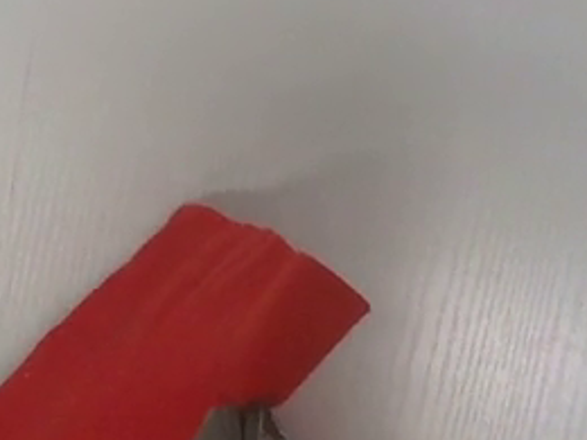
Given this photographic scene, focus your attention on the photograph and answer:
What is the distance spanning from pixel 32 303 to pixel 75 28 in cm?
9.2

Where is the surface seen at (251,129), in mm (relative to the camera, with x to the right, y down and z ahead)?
(-14, -29, 290)

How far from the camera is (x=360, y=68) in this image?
0.947 feet

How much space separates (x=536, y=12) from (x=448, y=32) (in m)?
0.026

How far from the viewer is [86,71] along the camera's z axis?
11.38 inches

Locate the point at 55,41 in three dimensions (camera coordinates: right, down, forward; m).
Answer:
(-0.078, -0.058, 0.289)

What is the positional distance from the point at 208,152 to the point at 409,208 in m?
0.067

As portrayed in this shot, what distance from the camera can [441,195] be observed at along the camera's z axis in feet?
0.953

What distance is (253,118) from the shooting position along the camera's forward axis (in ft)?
0.950

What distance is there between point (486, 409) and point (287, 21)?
14.0cm

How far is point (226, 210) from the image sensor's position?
0.949 feet

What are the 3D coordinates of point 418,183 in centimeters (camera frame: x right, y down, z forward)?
(3.9, -1.1, 29.0)

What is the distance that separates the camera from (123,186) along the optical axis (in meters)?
0.290

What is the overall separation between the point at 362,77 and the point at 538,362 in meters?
0.107

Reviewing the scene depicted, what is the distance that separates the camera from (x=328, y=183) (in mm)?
290

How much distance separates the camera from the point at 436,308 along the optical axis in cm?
29.2

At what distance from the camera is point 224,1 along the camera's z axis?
0.944 feet
